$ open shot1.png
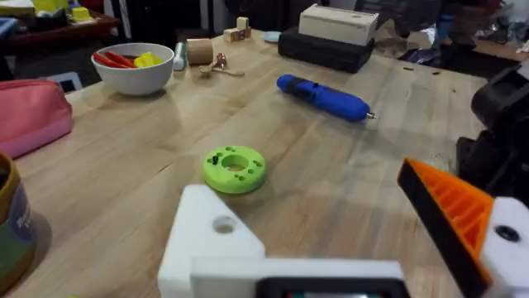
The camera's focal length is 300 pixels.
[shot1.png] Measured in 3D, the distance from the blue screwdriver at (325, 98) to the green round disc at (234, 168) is 0.25m.
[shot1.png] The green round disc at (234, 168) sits 0.44m from the camera.
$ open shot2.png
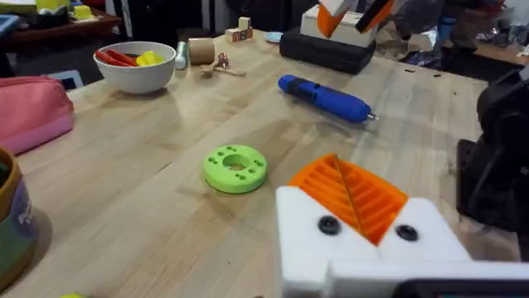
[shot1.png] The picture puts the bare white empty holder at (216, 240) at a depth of 0.13m.
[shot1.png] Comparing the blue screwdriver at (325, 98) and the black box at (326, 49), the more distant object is the black box.
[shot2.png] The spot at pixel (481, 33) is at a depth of 1.51m.
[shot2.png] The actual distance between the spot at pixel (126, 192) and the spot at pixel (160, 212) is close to 0.06m.
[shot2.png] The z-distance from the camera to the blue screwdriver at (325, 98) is 0.58m.
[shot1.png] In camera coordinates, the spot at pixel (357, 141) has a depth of 0.52m.
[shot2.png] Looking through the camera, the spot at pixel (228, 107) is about 0.59m away.
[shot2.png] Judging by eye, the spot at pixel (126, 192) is 0.39m from the camera.
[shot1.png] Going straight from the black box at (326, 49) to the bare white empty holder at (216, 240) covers 0.73m.
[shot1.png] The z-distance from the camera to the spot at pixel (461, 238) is 0.17m.
